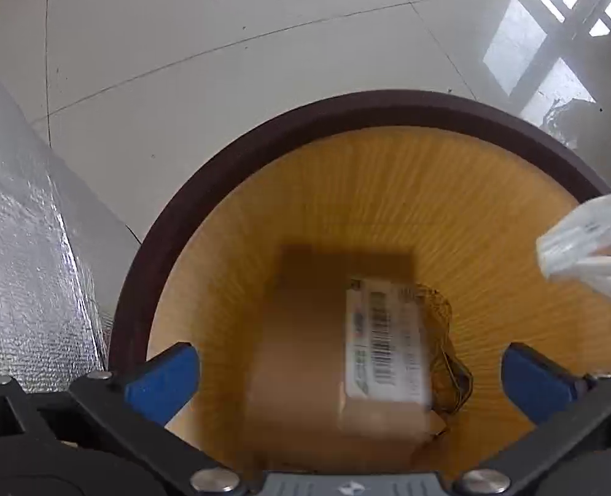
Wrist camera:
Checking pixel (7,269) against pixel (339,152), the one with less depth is pixel (339,152).
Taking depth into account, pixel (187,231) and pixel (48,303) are 6.3 in apart.
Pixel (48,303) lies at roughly 10.7 in from the camera.
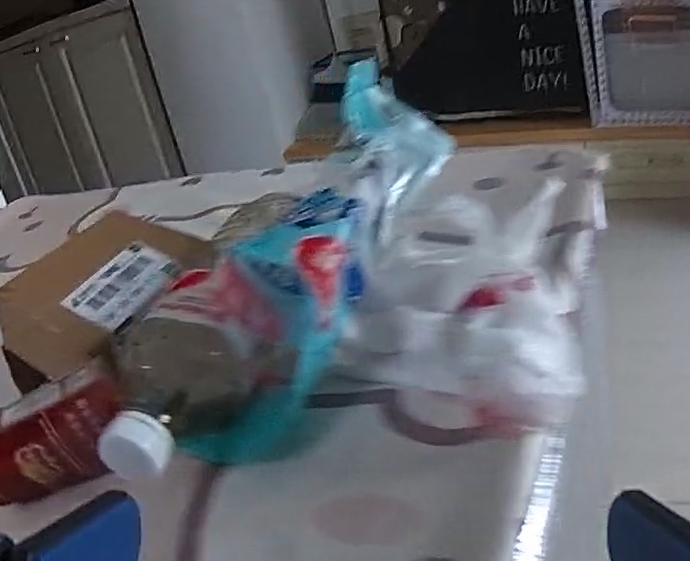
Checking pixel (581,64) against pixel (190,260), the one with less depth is pixel (190,260).
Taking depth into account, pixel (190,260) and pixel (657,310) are 55.7 in apart.
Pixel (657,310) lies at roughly 62.8 in from the camera.
